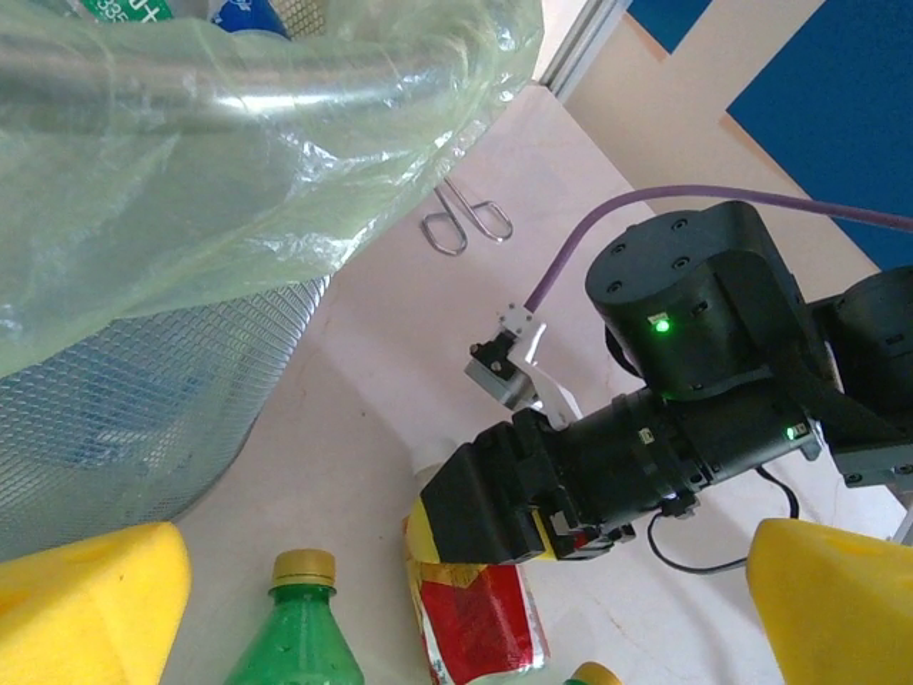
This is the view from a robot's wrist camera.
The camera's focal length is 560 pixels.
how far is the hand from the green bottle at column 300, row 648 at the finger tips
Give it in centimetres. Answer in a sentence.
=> The straight-line distance between the gripper tips and the green bottle at column 300, row 648 is 18.8 centimetres.
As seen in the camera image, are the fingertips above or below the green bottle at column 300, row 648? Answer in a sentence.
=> In the camera image, the fingertips are above the green bottle at column 300, row 648.
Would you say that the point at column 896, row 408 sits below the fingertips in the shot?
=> No.
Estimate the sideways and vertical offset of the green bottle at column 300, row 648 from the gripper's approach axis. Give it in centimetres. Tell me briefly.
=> The gripper should go 7.0 centimetres left and 15.1 centimetres down.
